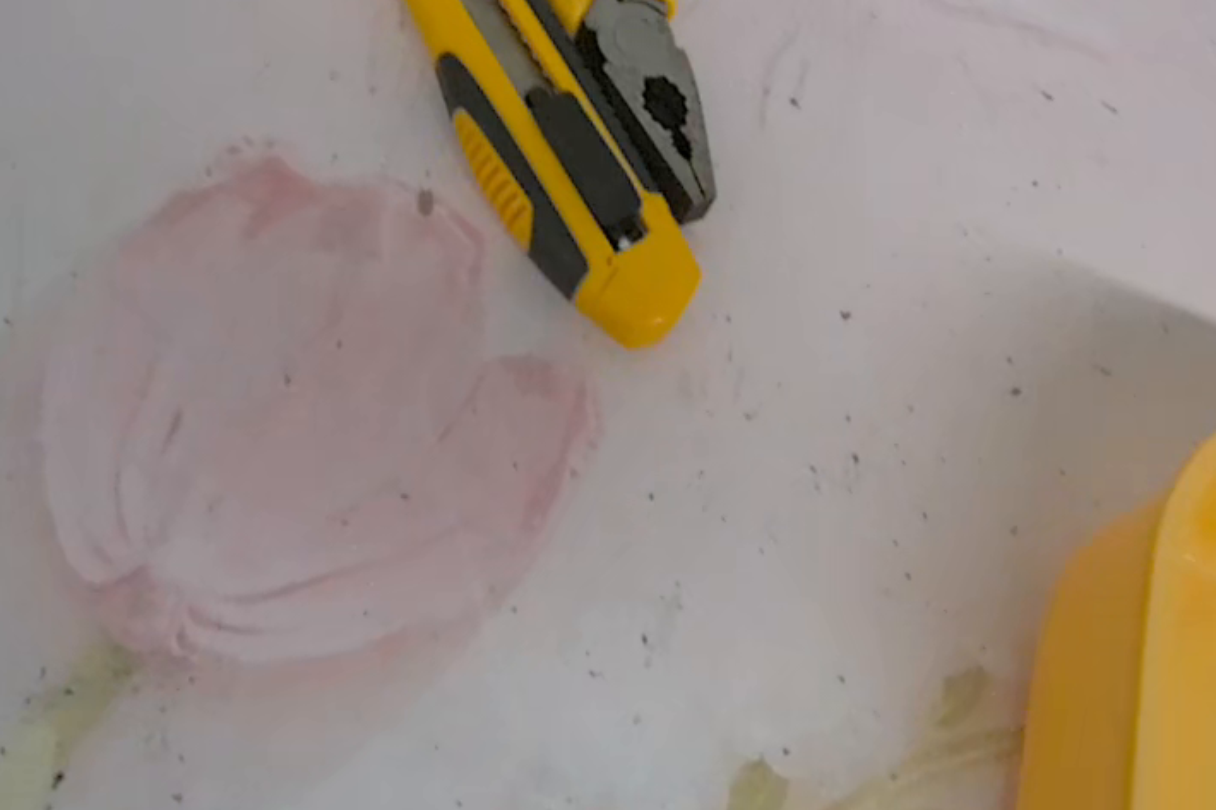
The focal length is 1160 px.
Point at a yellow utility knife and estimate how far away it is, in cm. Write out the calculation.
Pixel: (576, 209)
Endpoints: (438, 85), (554, 17)
Span in the image = √((554 - 438)² + (85 - 17)²) = 134 px
Physical span ≈ 3.2 cm
Distance = focal length · physical span / span in the image = 1160 · 3.2 / 134 = 27.7 cm
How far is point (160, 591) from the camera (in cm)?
22.6
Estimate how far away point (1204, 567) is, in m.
0.300
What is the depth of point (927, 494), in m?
0.288
